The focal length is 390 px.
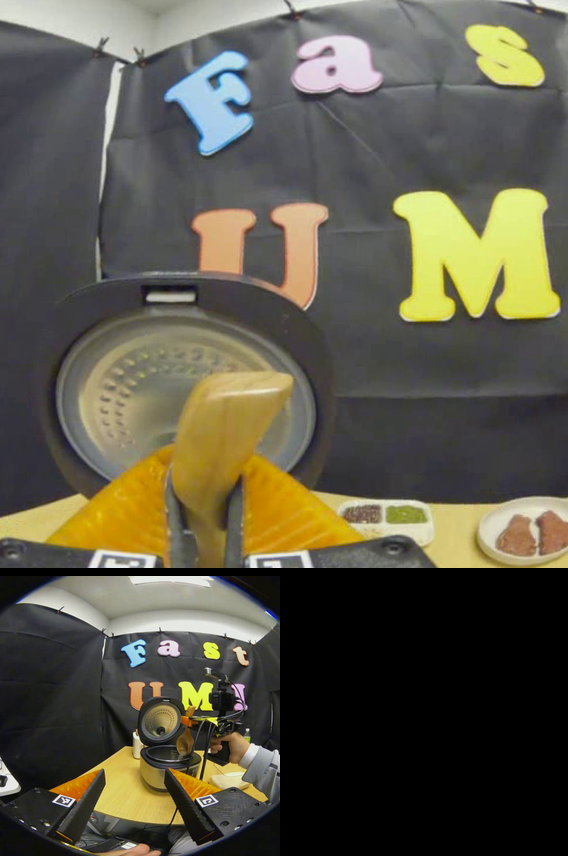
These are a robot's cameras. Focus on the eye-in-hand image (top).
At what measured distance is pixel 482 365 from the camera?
661 millimetres

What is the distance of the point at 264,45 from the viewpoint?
0.878 metres

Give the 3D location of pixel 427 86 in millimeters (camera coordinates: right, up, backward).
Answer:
(388, 548, -774)

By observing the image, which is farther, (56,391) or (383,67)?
(383,67)

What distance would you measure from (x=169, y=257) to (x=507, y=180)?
782mm

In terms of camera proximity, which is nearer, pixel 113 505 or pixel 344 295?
pixel 113 505

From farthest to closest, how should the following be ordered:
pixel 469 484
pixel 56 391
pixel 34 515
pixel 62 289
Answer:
pixel 62 289 → pixel 469 484 → pixel 34 515 → pixel 56 391

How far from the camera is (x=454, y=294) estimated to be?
2.347 ft

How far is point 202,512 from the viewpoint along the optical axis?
96mm

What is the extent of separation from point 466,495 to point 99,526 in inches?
31.74

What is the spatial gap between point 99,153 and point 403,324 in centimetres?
85.8

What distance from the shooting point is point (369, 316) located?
0.727m

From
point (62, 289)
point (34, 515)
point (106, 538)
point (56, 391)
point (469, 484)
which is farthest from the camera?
point (62, 289)

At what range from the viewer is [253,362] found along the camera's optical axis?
0.766 feet

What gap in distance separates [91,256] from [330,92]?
741 mm

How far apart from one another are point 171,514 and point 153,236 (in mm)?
777

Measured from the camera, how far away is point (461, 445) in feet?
2.080

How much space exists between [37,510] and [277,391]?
602 millimetres

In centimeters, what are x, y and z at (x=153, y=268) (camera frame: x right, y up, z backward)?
(-27.9, 4.0, -77.8)

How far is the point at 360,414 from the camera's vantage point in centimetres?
68.4

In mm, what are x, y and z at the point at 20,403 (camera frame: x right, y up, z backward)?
(-641, -341, -734)

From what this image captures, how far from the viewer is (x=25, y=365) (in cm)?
76.0

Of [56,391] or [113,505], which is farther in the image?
[56,391]
